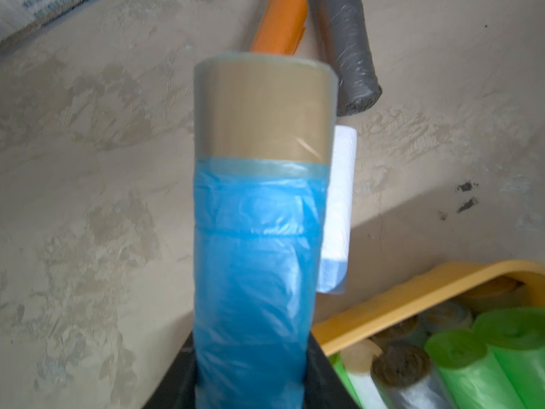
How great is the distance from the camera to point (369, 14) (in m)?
0.262

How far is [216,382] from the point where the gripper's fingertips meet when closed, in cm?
3.1

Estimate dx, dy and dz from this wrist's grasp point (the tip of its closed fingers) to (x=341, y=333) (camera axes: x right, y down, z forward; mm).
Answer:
(63, 49, 97)

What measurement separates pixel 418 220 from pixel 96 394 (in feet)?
1.306

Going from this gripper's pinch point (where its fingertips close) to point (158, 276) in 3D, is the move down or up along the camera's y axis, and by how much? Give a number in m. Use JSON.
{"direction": "down", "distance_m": 0.029}

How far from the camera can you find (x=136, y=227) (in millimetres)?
250

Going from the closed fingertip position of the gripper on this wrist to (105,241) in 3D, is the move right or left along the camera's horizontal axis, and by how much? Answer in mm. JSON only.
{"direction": "left", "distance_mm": 186}

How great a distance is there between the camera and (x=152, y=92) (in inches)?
9.99

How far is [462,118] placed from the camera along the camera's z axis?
0.263 meters

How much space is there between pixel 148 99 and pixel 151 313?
0.232m

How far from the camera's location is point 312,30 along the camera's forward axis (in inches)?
10.26

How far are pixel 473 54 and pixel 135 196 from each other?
0.402m

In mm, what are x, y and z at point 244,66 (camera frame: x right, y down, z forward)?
(-8, -34, 59)

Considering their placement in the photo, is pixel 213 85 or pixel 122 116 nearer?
pixel 213 85

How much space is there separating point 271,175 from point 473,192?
28.9 cm

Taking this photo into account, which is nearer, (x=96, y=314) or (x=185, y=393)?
(x=185, y=393)

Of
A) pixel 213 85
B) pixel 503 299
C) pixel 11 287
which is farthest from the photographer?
pixel 11 287

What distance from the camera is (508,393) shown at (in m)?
0.175

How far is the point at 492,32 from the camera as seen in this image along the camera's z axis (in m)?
0.266

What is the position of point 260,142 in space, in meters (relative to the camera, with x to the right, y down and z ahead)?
(-0.004, -0.015, 0.060)

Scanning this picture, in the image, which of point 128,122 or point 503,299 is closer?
point 503,299

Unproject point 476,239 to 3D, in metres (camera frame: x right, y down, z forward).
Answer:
(0.210, 0.034, 0.260)

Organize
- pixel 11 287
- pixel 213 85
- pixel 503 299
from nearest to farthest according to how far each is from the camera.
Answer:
pixel 213 85 < pixel 503 299 < pixel 11 287

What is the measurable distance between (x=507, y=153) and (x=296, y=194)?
1.028 ft

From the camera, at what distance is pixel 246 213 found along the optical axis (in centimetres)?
6.2

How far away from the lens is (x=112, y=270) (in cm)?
24.8
